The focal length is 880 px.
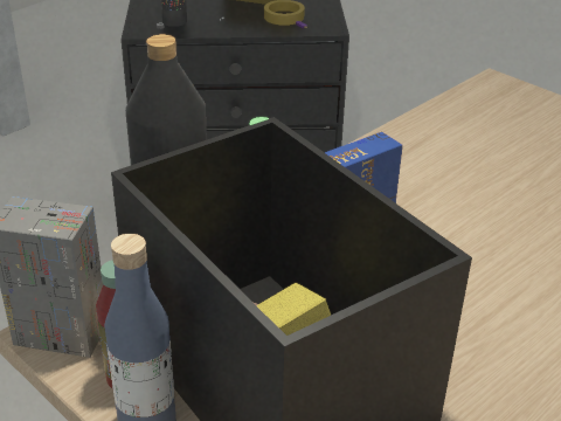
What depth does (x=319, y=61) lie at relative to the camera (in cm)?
209.8

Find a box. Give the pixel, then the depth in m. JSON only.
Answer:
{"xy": [48, 274], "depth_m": 0.905}

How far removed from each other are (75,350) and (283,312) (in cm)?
24.3

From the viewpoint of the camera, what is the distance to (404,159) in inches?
52.01

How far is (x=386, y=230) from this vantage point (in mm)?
852

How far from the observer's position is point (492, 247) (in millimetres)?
1149

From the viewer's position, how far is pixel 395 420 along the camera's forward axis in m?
0.839

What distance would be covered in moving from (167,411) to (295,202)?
270 millimetres

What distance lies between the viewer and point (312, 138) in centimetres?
221.8

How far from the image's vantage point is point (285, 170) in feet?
3.187

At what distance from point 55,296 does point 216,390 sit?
21.7cm

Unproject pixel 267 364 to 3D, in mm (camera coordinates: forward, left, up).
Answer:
(714, 11, -126)

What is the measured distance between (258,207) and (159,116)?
0.168 meters

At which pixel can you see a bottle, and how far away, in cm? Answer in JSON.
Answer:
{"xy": [139, 347], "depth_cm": 79.3}

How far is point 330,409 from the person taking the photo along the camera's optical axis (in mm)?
761

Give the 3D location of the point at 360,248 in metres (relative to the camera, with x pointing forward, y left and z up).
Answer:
(0.899, -0.081, -0.039)
